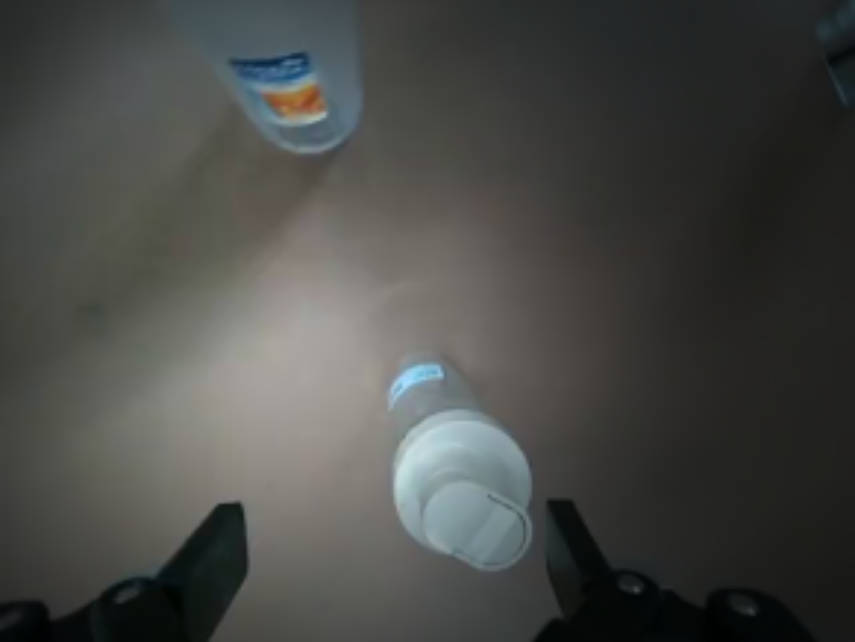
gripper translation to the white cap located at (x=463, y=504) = 2.1 centimeters right; 1.4 centimeters down; 2.9 centimeters forward.
